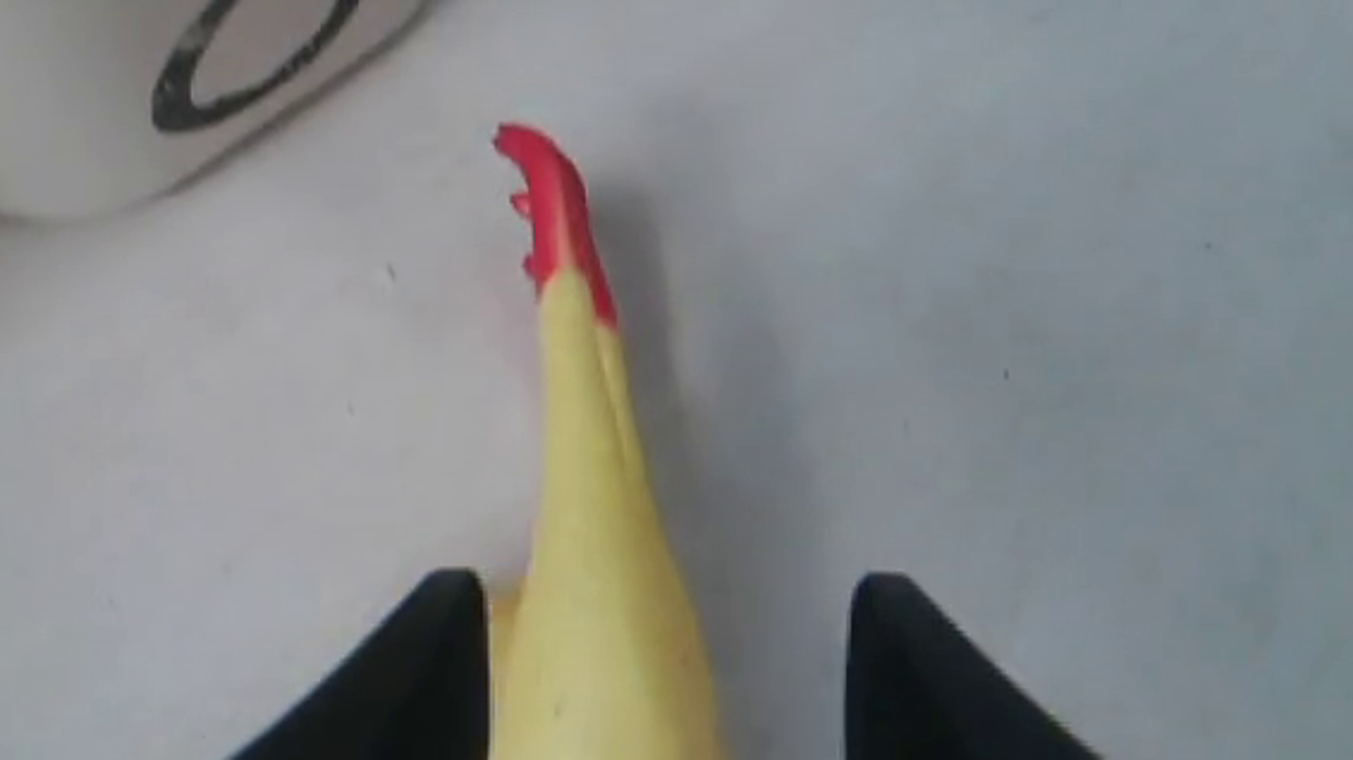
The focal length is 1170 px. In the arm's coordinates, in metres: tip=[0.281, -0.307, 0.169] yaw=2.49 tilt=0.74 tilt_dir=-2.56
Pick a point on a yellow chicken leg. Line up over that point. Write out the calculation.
Yellow chicken leg: at (608, 658)
Where the gripper would land: (447, 711)
Offset right in the image ≈ 0.018 m
Offset up in the image ≈ 0.008 m
Image right, in the arm's axes = (cos(yaw), sin(yaw)) = (cos(2.49), sin(2.49)) = (-0.795, 0.606)
Image up, in the arm's axes = (-sin(yaw), cos(yaw)) = (-0.606, -0.795)
Move = offset right × image right + offset up × image up = 0.018 × (-0.795, 0.606) + 0.008 × (-0.606, -0.795) = (-0.019, 0.005) m
New position = tip + move = (0.281, -0.307) + (-0.019, 0.005) = (0.262, -0.302) m
Distance to move = √((-0.019)² + 0.005²) = 0.01965 m
Already lined up (within 0.02 m)? 0.01965 < 0.02, so yes
